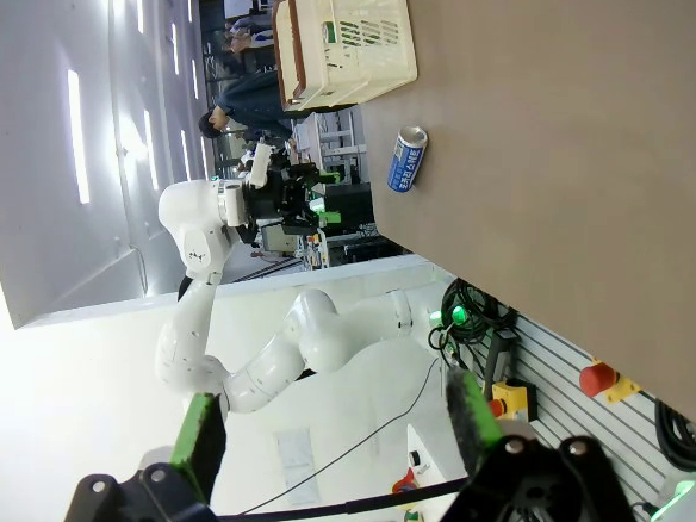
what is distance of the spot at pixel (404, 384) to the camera approx. 2.09 metres
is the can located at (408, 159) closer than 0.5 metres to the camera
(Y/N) N
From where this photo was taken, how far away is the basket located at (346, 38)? approx. 0.65 metres
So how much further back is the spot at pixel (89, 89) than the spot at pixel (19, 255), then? approx. 1.04 metres
